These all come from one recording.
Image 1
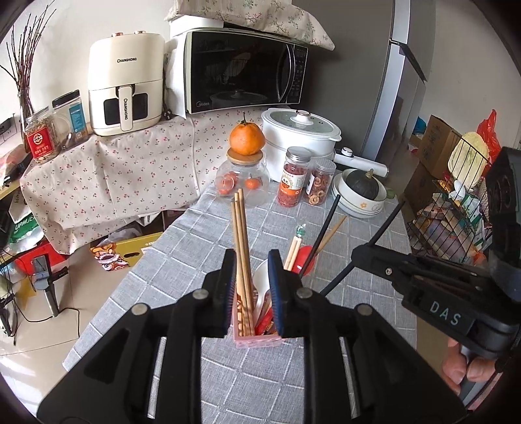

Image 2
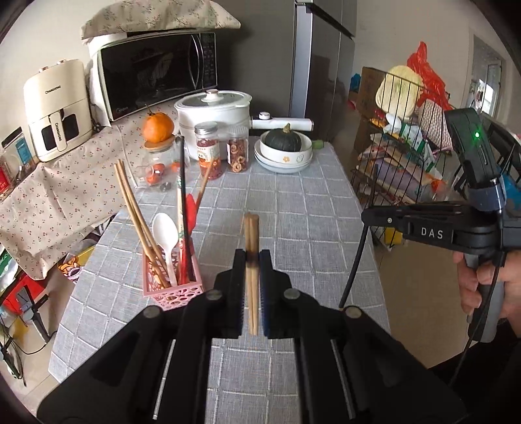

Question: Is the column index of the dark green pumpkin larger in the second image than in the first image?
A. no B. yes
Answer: A

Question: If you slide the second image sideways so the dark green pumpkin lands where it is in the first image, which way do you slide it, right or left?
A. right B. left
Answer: A

